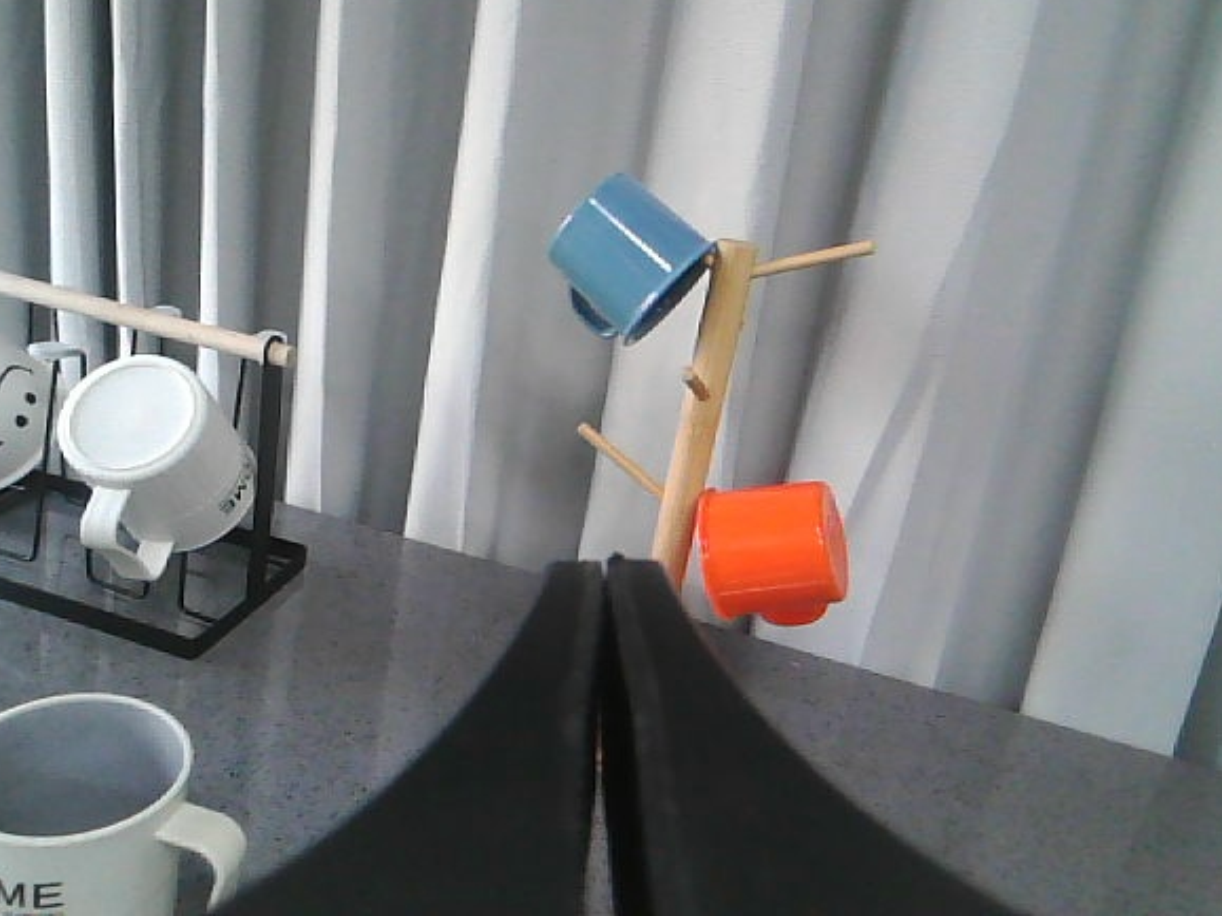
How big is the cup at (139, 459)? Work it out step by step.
True size ≈ 11.3 cm
Endpoints: (83, 382), (202, 545)
Size in pixels = √((202 - 83)² + (545 - 382)²) = 202 px
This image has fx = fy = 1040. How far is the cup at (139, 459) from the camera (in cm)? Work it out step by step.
Depth = focal length · true size / size in pixels = 1040 · 11.3 / 202 = 58.2 cm
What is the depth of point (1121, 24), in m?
0.59
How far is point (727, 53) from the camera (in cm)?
63.5
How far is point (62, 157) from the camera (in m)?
0.77
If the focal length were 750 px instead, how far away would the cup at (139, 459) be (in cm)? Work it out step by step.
Depth = focal length · true size / size in pixels = 750 · 11.3 / 202 = 42.0 cm
